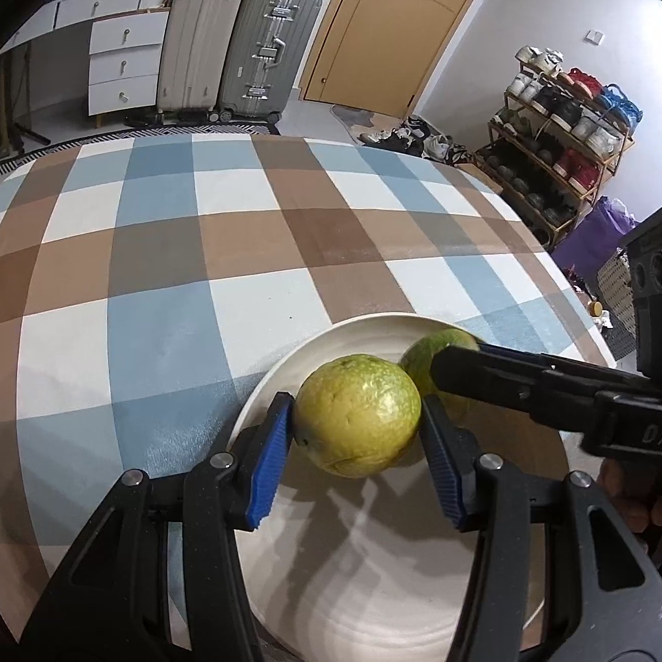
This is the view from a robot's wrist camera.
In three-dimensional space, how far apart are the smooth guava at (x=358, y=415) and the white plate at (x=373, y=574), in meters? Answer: 0.10 meters
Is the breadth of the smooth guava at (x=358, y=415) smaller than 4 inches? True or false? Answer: true
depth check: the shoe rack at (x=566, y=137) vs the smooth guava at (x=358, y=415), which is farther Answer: the shoe rack
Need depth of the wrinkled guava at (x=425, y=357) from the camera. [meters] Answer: 0.16 meters
